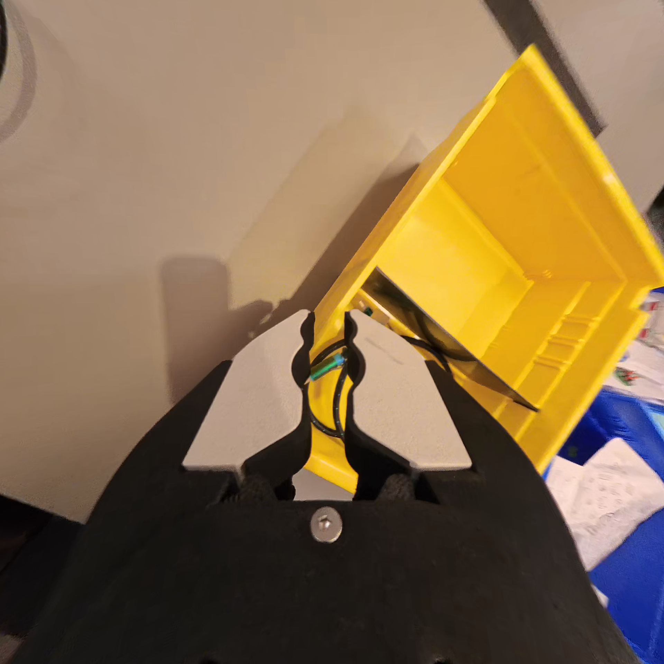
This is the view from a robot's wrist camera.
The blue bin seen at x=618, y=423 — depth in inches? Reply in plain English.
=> 12.9 inches or so.
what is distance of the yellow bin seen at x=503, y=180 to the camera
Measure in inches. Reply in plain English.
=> It's about 8.9 inches away.
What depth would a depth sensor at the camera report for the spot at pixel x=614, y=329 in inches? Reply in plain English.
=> Maybe 8.9 inches.
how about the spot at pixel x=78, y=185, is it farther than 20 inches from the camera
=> no
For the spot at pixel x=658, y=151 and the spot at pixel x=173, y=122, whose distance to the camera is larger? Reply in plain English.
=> The spot at pixel x=658, y=151, I'd say.
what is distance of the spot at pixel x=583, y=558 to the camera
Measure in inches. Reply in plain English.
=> The camera is 15.4 inches from the spot at pixel x=583, y=558.
